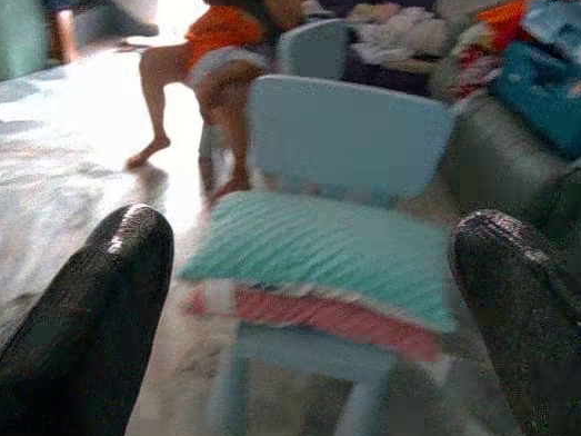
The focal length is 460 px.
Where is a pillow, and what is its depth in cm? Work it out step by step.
Pixel: (347, 320)
Edges: (193, 292), (437, 342)
Apparent span = sqrt((437 - 193)**2 + (342 - 292)**2) = 249 px
Actual span ~ 40.0 cm
Depth = focal length * actual span / apparent span = 460 * 40.0 / 249 = 73.9 cm
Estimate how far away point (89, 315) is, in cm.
6.7
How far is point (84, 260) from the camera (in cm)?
7.8
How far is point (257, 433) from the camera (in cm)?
93.0
